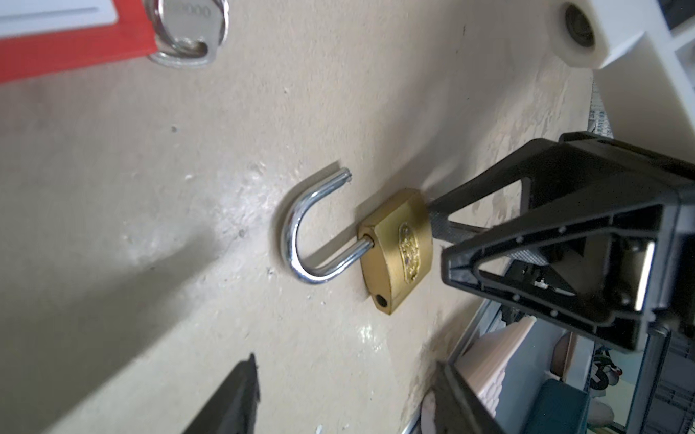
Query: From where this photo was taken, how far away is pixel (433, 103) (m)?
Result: 0.190m
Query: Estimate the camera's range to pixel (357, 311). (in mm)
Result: 181mm
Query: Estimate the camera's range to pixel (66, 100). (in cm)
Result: 7.7cm
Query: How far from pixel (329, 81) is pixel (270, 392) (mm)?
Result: 121mm
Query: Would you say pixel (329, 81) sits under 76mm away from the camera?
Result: no
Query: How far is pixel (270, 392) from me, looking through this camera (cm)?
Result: 14.9cm
